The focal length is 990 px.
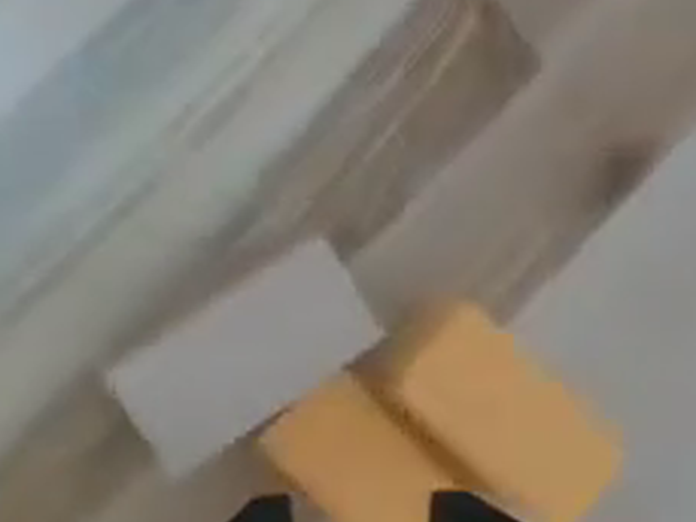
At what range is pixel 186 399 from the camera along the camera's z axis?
8.95 inches

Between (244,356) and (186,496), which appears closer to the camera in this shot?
(244,356)

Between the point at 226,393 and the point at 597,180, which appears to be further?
the point at 597,180

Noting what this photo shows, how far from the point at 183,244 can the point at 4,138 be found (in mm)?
52

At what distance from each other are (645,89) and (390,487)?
5.39 inches

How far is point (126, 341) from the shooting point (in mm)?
250

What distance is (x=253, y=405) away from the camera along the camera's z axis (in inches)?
9.16

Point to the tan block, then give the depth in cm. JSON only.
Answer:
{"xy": [238, 350], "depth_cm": 23.2}

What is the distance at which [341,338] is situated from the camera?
0.240 m

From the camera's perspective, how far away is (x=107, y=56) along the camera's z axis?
0.252 m

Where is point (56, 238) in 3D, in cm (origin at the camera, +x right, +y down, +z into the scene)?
(-7.4, -0.6, 24.6)

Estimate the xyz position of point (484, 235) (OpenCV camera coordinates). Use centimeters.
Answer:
(3.7, -0.6, 28.0)

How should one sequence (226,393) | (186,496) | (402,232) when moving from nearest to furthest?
(226,393), (186,496), (402,232)

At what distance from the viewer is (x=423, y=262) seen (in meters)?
0.274

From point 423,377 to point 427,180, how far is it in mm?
59

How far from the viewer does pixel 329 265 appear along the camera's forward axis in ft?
0.786

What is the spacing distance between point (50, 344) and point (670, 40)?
0.639 feet

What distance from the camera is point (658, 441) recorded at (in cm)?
29.2
